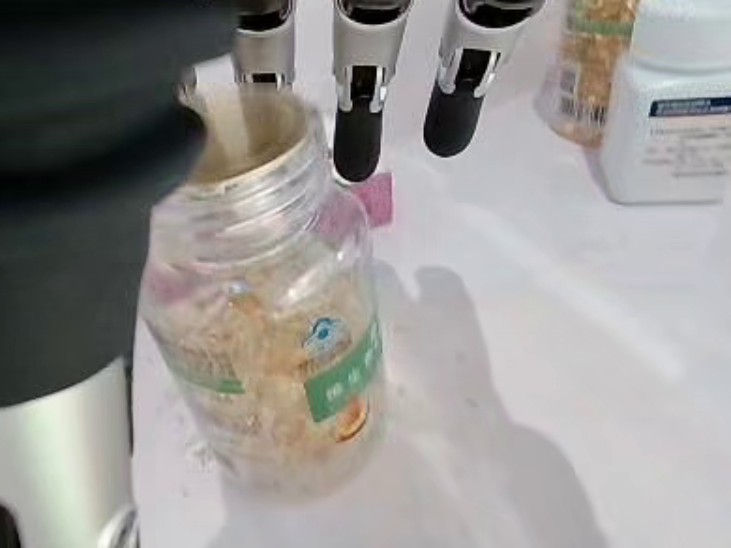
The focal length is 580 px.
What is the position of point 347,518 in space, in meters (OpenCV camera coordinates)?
(-0.005, 0.063, 0.146)

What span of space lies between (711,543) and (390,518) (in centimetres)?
7.2

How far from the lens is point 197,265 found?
0.113 metres

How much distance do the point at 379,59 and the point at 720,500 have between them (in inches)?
5.05

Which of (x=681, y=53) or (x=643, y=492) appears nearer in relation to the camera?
(x=643, y=492)

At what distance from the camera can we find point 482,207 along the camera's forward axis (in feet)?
0.805

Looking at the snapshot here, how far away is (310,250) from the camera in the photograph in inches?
4.78

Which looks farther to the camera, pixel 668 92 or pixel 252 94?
pixel 668 92

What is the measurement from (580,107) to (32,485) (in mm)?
264

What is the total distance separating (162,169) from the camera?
5.8cm

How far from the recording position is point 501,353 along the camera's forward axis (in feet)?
0.598

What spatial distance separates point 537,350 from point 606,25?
14.5 cm

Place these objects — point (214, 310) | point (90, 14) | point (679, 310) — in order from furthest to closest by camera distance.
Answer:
point (679, 310) > point (214, 310) > point (90, 14)

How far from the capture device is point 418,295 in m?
0.209

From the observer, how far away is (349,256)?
0.128 m

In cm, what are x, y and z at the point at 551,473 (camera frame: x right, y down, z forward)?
(4.8, 5.2, 14.9)

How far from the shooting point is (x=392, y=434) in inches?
6.46

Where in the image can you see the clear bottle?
(270, 333)
